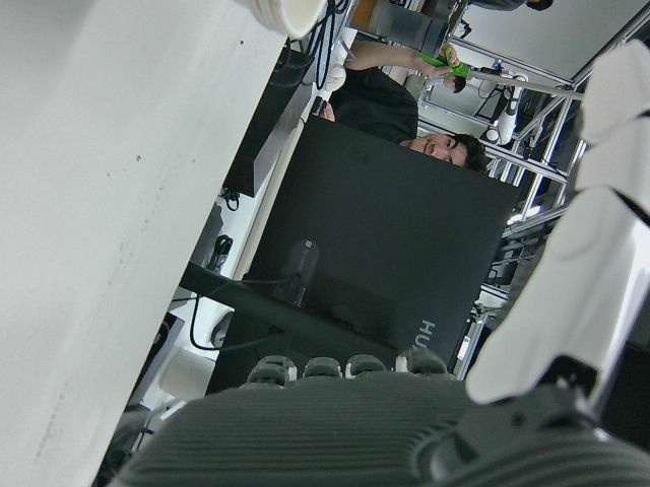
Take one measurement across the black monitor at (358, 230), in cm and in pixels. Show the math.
Real size ≈ 31.4 cm
Endpoints: (275, 199), (484, 279)
Apparent size = √((484 − 275)² + (279 − 199)²) = 224 px
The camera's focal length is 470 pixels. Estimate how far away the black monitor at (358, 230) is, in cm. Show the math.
Distance from the camera = focal length × real size ÷ apparent size = 470 × 31.4 ÷ 224 = 65.9 cm
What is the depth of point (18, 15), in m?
0.203
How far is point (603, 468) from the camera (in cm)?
6.4
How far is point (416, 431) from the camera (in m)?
0.083
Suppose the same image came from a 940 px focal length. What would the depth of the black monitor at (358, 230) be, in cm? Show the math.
Distance from the camera = focal length × real size ÷ apparent size = 940 × 31.4 ÷ 224 = 131.8 cm
